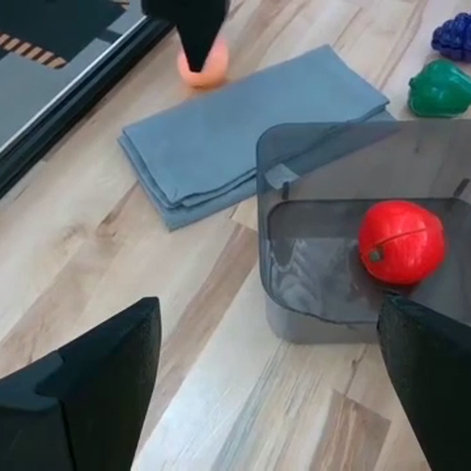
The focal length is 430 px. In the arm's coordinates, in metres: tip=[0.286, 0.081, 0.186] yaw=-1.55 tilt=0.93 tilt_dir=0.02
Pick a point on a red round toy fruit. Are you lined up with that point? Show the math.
Red round toy fruit: at (402, 230)
Where the gripper would land if lowered vertically: (246, 436)
Error right in the image ≈ 0.106 m
Error up in the image ≈ 0.118 m
Image right, in the arm's axes = (cos(yaw), sin(yaw)) = (cos(-1.55), sin(-1.55)) = (0.021, -1.000)
Image up, in the arm's axes = (-sin(yaw), cos(yaw)) = (1.000, 0.021)
Move = error right × image right + error up × image up = 0.106 × (0.021, -1.000) + 0.118 × (1.000, 0.021) = (0.120, -0.104) m
Goal = tip + move = (0.286, 0.081) + (0.120, -0.104) = (0.406, -0.023) m
Distance to move = √(0.120² + (-0.104)²) = 0.159 m
Lined up (within 0.02 m)? 0.159 ≥ 0.02, so no
